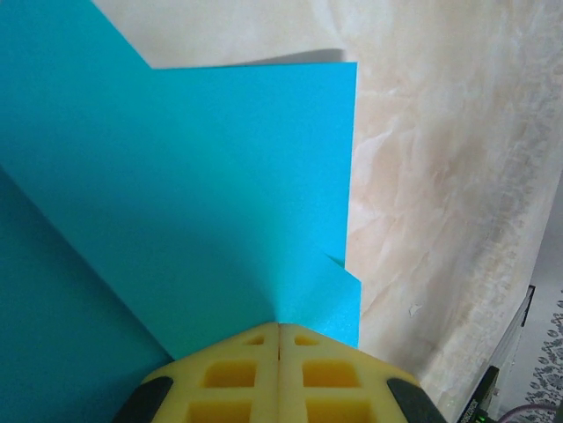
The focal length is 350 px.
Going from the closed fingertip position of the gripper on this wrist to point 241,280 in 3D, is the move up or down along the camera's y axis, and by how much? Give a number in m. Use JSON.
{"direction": "up", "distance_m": 0.019}

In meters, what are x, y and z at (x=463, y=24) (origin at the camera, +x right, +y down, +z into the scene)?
(0.071, -0.072, 0.130)

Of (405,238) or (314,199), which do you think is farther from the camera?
(405,238)

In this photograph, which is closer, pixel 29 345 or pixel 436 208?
pixel 29 345

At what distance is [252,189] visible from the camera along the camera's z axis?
7.4 cm

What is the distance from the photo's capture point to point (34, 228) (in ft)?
0.160

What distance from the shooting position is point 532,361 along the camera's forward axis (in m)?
0.612

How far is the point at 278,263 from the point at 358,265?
4.5 cm

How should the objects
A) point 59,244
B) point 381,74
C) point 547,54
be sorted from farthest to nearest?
point 547,54
point 381,74
point 59,244

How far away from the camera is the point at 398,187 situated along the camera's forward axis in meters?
0.126

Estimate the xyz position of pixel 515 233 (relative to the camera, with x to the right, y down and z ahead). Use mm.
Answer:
(227, 18, 325)

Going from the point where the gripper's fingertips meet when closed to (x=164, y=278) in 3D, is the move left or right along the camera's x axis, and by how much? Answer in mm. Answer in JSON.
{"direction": "left", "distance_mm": 21}

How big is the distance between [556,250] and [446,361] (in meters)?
0.419

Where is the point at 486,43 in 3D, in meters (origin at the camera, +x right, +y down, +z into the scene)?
(0.094, -0.076, 0.153)

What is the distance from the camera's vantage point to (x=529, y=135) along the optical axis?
0.260 metres

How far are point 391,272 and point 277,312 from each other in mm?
71

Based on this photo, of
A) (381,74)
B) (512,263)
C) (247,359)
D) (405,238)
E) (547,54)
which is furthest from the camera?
(512,263)

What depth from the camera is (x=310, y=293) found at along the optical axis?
0.098 metres

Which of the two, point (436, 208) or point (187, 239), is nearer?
point (187, 239)

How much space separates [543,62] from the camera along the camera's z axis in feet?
0.760

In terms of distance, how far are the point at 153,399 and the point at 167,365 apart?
0.011m

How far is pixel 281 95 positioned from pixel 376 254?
77 millimetres

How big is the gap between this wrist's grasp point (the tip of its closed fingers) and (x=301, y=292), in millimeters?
14

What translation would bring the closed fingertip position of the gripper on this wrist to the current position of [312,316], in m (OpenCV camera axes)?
(0.010, -0.004, 0.008)

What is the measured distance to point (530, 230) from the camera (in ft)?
1.274

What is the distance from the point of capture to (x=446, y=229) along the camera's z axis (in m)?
0.177

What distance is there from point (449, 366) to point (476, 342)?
0.078 m
